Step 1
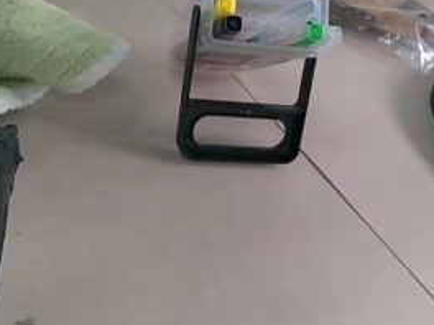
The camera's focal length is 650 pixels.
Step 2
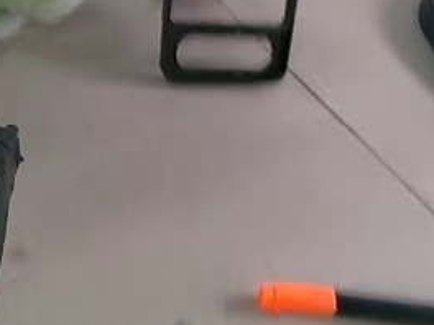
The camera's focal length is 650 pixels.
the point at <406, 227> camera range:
0.32 m
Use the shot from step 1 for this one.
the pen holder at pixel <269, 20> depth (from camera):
0.33 m
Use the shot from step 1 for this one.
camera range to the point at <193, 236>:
0.33 m
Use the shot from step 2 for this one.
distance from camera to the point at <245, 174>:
0.32 m
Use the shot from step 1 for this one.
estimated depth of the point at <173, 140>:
0.38 m
